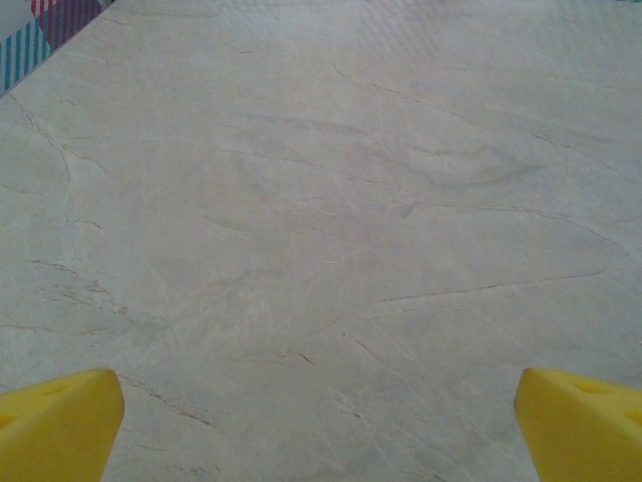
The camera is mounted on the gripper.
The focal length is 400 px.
1. At what distance from the camera does the spot at pixel (307, 60) appear in metres? Answer in JSON.
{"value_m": 0.275}
2. Depth check: which is nearer the camera, the spot at pixel (140, 193) or the spot at pixel (574, 83)? Answer in JSON.
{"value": "spot at pixel (140, 193)"}
3. Would you say the spot at pixel (622, 270) sits under 0.4 m away from the camera? Answer in JSON.
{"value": true}
4. For this image, determine the depth of the spot at pixel (245, 55). Answer in metres. Answer in JSON.
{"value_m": 0.279}
5. What is the true 3D distance from the spot at pixel (50, 464) to the spot at pixel (140, 193) in metres? Answer in JSON.
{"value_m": 0.148}
6. Let me know whether the spot at pixel (50, 464) is farther from the camera than 0.04 m. Answer in JSON.
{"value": true}
7. How far away does the spot at pixel (585, 445) sit from the point where this was shot in metres? Answer in JSON.
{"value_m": 0.071}
8. need distance the spot at pixel (585, 445) to the spot at pixel (245, 55)
Answer in metres. Answer in JSON.
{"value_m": 0.286}
